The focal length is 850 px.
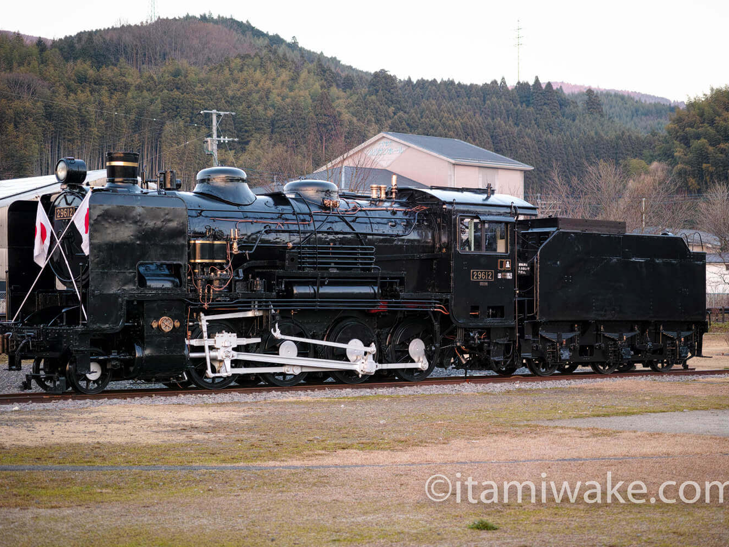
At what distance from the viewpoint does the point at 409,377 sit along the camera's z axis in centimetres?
1908

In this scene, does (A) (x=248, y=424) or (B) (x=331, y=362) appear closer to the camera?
(A) (x=248, y=424)

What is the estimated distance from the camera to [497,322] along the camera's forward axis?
19.9 m

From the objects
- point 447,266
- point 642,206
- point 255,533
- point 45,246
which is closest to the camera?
point 255,533

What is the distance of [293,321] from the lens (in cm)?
1734

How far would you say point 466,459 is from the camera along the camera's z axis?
945 centimetres

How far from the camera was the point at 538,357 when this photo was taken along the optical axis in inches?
815

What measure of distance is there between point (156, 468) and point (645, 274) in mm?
16378

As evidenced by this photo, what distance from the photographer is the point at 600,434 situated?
1128cm

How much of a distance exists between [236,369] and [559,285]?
8507 millimetres

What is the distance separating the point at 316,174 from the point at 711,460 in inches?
1631

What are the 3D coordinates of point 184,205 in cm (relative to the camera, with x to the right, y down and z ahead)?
(-339, -127, 1597)

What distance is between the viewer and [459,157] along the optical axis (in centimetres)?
5978

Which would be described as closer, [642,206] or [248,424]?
[248,424]

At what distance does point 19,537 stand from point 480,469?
452cm

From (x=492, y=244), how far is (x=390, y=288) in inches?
111

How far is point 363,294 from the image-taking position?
17971 millimetres

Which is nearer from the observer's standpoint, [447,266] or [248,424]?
[248,424]

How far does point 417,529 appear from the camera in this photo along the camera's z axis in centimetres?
657

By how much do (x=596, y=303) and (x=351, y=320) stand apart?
6.81 metres

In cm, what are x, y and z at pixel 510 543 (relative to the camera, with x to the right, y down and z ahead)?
(106, 197, 616)

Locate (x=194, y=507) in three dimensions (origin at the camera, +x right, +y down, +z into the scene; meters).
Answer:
(-1.45, 1.99, 7.23)

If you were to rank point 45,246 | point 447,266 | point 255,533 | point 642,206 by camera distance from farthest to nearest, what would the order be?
point 642,206 > point 447,266 > point 45,246 > point 255,533
